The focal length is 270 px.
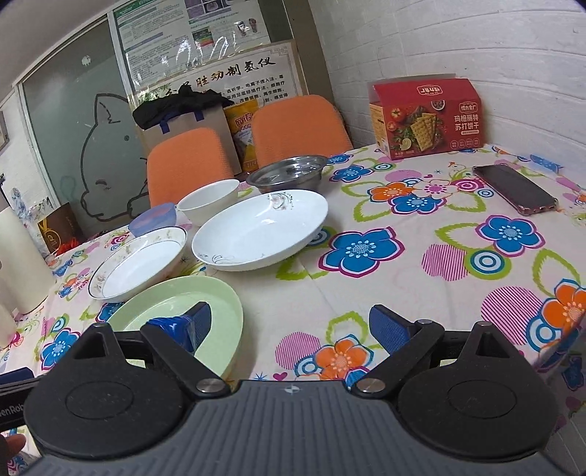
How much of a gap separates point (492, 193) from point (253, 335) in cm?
35.9

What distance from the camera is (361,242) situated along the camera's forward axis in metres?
0.300

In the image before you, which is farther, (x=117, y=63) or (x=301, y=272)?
(x=117, y=63)

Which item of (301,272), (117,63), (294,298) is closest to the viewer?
(294,298)

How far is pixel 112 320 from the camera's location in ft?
0.828

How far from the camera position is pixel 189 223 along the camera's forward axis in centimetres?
48.7

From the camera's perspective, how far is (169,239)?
40.6 cm

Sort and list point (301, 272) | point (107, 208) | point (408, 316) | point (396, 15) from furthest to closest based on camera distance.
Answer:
point (107, 208) → point (396, 15) → point (301, 272) → point (408, 316)

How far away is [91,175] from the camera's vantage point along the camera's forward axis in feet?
4.444

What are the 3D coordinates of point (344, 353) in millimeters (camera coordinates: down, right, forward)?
(83, 37, 185)

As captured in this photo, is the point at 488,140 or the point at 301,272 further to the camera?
the point at 488,140

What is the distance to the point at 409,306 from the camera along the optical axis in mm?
204

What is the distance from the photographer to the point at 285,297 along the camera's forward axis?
255 millimetres

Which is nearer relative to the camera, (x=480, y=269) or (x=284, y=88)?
(x=480, y=269)

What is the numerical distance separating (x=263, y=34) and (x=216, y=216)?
1290mm

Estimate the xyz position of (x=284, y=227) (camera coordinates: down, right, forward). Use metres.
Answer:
(-0.016, -0.012, 0.378)

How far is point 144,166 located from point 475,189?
5.329 feet

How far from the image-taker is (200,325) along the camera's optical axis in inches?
4.60

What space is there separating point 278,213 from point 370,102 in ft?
1.206

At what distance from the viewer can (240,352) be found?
208 millimetres

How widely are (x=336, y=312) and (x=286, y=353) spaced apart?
0.055 metres

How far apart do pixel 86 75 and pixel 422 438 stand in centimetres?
190.6

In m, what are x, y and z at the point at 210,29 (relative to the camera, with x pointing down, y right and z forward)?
(-1.115, -0.440, 1.085)
